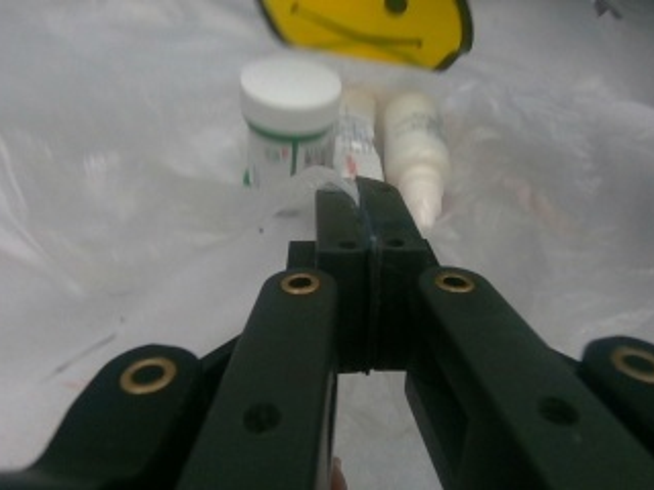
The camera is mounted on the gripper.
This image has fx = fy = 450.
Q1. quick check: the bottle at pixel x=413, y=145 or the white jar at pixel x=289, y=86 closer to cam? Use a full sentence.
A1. Of the bottle at pixel x=413, y=145 and the white jar at pixel x=289, y=86, the lower depth value goes to the white jar.

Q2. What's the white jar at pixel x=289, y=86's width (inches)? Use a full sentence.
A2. Measured across, the white jar at pixel x=289, y=86 comes to 1.6 inches.

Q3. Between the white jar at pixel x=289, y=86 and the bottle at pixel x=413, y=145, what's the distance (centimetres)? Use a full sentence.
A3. The Euclidean distance from the white jar at pixel x=289, y=86 to the bottle at pixel x=413, y=145 measures 7.8 centimetres.

